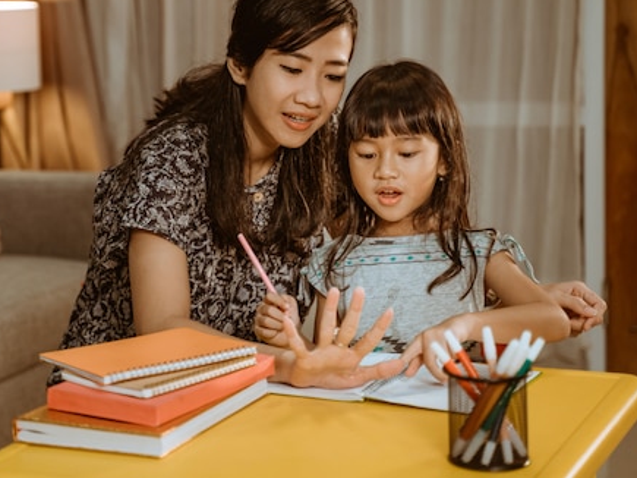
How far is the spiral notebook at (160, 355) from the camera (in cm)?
148.5
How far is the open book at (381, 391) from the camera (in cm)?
158.4
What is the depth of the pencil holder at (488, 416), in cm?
130.5
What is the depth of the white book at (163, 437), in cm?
140.5
